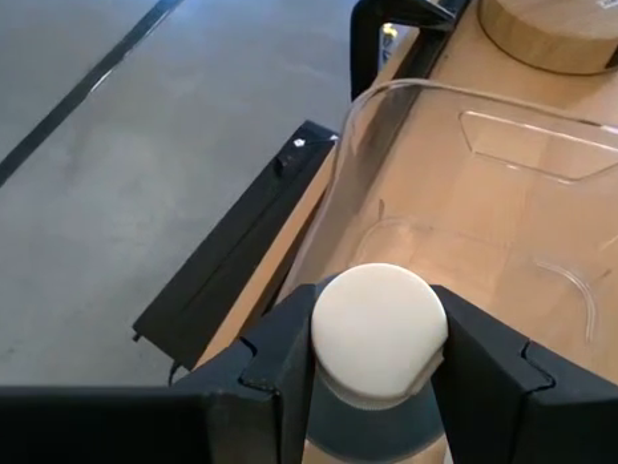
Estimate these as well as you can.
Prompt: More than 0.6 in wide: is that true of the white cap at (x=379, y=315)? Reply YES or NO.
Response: YES

